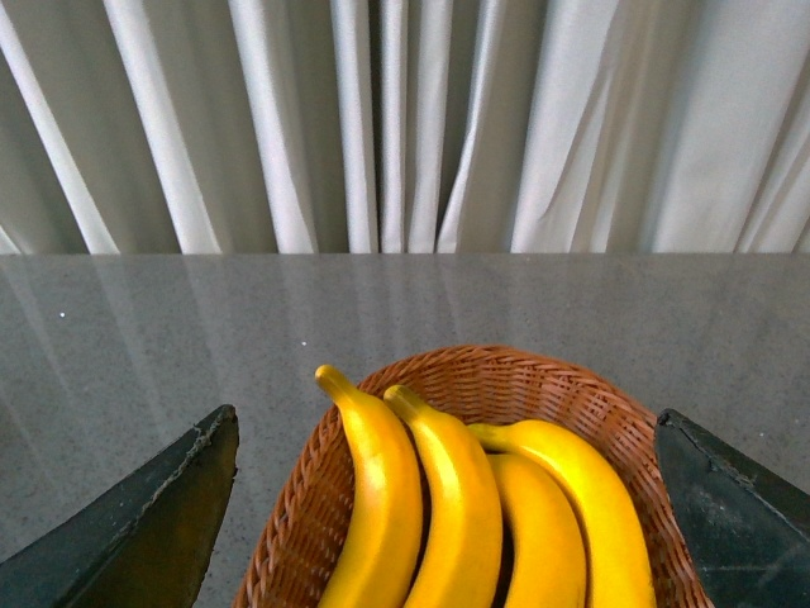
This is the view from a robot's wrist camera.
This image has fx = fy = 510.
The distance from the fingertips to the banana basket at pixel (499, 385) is 30.1 centimetres.
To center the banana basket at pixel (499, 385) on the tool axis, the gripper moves 6.4 centimetres right and 17.7 centimetres down.
